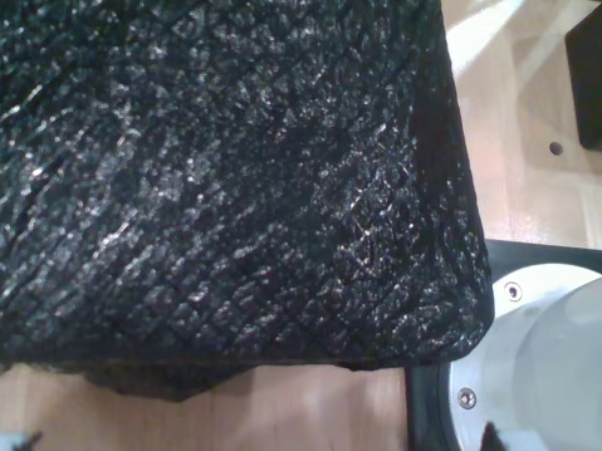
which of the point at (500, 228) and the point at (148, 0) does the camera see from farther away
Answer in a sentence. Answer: In this photo, of the point at (500, 228) and the point at (148, 0), the more distant one is the point at (500, 228).
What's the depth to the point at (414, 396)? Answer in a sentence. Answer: The point at (414, 396) has a depth from the camera of 31.8cm.
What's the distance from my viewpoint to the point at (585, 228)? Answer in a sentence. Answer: In this image, the depth of the point at (585, 228) is roughly 37.8cm.
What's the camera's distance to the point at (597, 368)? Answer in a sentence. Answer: The camera sees the point at (597, 368) at a depth of 25.9cm.
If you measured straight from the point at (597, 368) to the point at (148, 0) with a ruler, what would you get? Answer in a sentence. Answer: The estimated distance from the point at (148, 0) to the point at (597, 368) is 18.6cm.
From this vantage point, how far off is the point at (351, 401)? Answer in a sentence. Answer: From the viewpoint of this photo, the point at (351, 401) is 31.4cm away.
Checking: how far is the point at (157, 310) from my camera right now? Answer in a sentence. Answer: Seen from the camera, the point at (157, 310) lies at a depth of 20.3cm.
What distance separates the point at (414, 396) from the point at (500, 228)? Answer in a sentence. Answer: In the real scene, the point at (414, 396) and the point at (500, 228) are separated by 9.5cm, point to point.
